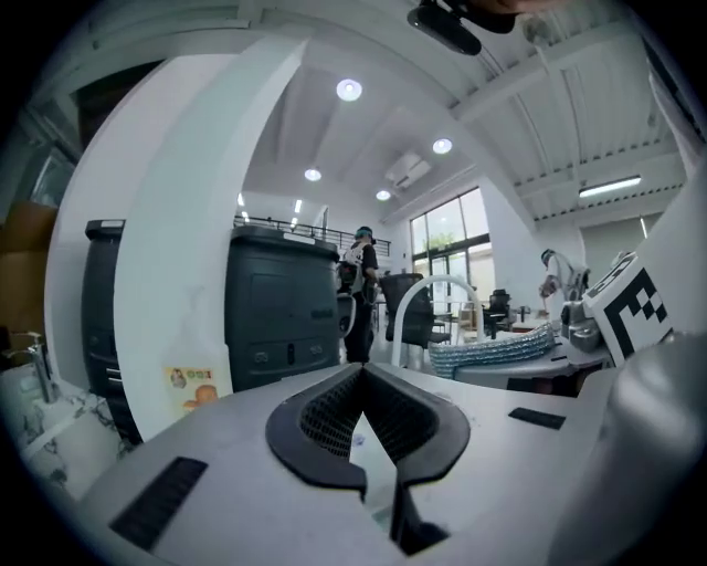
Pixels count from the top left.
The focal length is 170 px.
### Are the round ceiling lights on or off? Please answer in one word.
On

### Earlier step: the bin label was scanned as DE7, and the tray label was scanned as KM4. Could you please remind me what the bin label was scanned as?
It was DE7.

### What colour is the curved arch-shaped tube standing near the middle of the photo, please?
The arch-shaped tube is white.

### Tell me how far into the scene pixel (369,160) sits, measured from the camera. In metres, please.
About 4.480 m

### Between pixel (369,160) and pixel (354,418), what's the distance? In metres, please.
About 5.836 m

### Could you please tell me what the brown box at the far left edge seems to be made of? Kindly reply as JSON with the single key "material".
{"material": "cardboard"}

